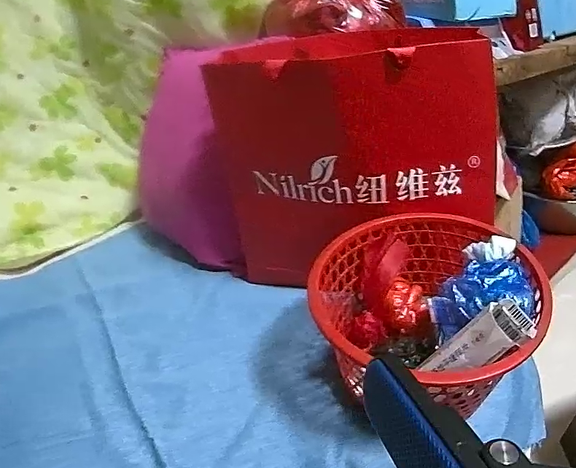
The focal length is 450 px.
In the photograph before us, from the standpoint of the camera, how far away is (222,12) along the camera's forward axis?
77.1 centimetres

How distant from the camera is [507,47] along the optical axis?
747mm

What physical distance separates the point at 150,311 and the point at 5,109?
75.0 centimetres

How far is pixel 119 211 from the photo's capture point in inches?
40.34

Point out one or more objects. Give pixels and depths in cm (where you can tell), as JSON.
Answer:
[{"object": "red mesh basket", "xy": [494, 371]}, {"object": "red Nilrich paper bag", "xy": [354, 159], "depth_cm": 47.2}, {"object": "blue foil wrapper", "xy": [488, 286], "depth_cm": 37.3}, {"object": "pink cushion", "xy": [178, 179], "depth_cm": 69.2}, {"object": "blue towel", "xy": [135, 420], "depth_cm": 45.5}, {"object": "green clover quilt", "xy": [12, 20], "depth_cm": 89.8}]

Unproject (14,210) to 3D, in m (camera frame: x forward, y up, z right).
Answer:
(0.928, 0.057, -0.652)

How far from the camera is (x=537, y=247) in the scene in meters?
1.234

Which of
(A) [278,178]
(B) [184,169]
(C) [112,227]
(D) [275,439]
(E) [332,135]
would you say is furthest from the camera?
(C) [112,227]

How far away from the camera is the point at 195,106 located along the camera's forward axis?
70.0 cm

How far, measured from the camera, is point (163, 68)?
83.6 centimetres

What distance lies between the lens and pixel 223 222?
0.672 meters

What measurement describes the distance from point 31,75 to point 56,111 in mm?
123

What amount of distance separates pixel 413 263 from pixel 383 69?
22.3cm

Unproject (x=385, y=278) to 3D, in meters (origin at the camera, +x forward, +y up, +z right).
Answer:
(0.461, -0.046, 0.104)

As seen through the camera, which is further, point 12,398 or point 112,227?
point 112,227

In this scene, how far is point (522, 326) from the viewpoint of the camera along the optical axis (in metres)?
0.302

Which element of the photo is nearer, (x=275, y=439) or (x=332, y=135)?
(x=275, y=439)

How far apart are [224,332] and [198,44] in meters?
0.578
